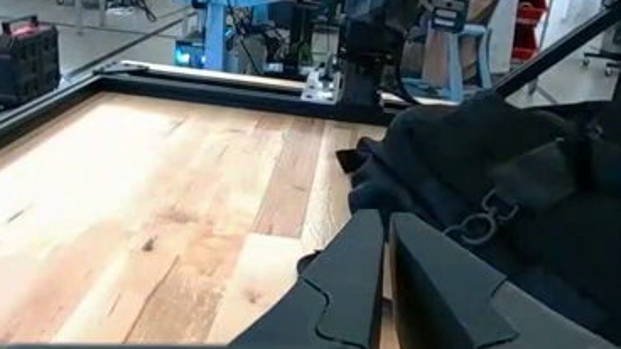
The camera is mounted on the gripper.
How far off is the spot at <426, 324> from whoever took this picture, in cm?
8.1
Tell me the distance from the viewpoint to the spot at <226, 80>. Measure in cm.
83.6
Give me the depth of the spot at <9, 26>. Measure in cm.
297.3
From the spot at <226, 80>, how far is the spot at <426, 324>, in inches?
31.0
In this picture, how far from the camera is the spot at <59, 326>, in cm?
34.7
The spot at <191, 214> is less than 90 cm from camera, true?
yes
